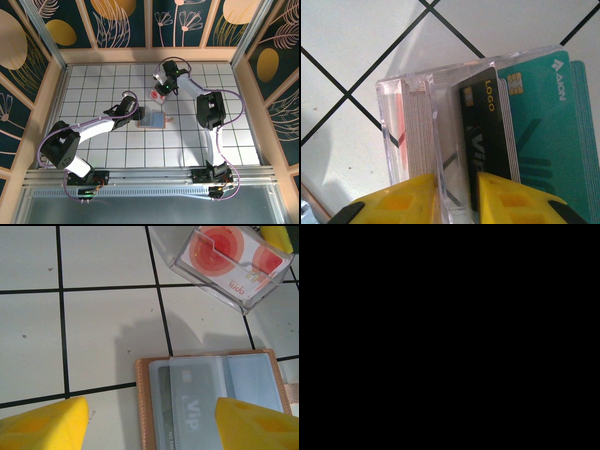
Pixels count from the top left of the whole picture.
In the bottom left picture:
<question>Which side of the fingers is the card holder located at (142,403) on, and how far over, in cm?</question>
<answer>left 0.7</answer>
<question>What horizontal-and-vertical displacement aligns the gripper with the grey card located at (196,413), in cm?</question>
<answer>right 4.1, down 6.1</answer>
<question>3.5 cm forward along the gripper axis — would that still leave it short of the card holder located at (142,403)?</question>
<answer>yes</answer>
<question>Along the approach direction, how far is the grey card located at (196,413) past the fingertips, in cm? Leave out the unit.</question>
<answer>5.0</answer>
